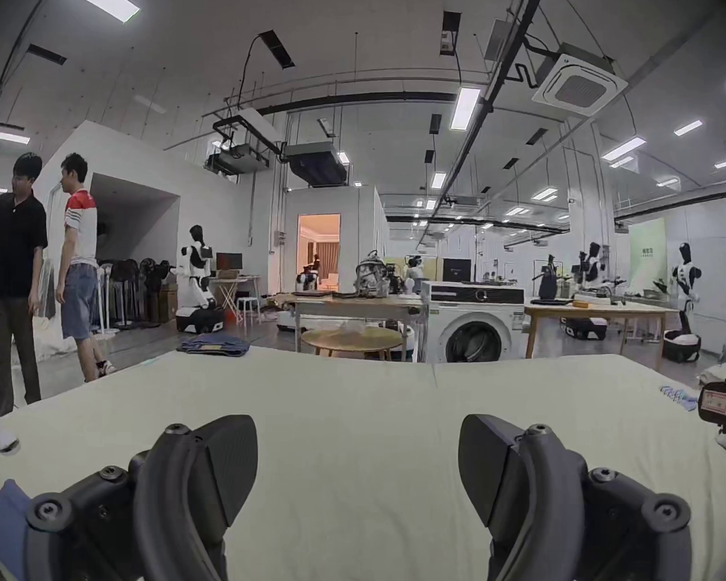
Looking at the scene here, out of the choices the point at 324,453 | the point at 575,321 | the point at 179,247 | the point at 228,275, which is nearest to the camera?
the point at 324,453

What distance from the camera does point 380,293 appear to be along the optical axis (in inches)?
68.19

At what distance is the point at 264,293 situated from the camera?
6028mm

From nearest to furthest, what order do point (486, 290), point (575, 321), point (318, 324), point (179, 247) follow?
point (486, 290) → point (318, 324) → point (575, 321) → point (179, 247)

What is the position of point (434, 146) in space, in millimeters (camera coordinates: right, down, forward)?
(2360, -4690, 7623)

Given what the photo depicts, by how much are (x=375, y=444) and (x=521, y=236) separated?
29.770 feet

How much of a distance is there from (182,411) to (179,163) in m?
5.42

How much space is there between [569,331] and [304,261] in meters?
6.31

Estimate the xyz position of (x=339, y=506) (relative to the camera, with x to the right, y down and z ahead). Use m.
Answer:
(-0.032, 0.320, 0.305)

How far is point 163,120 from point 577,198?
1050.5 centimetres

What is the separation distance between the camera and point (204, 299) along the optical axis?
10.910 ft

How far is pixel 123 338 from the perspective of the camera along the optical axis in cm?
268.0

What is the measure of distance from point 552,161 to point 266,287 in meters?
8.69

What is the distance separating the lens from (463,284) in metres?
1.46

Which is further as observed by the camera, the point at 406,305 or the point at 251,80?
the point at 251,80

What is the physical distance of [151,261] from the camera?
3784 millimetres

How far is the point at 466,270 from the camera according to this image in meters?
7.97

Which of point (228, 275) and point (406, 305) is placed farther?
point (228, 275)

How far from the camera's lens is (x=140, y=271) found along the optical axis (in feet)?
11.86

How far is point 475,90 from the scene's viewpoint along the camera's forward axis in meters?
2.72

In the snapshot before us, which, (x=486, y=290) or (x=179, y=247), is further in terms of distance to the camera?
(x=179, y=247)

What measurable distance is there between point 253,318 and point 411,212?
6.32 metres

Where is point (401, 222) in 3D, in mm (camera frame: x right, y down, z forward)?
(1320, -2311, 8685)
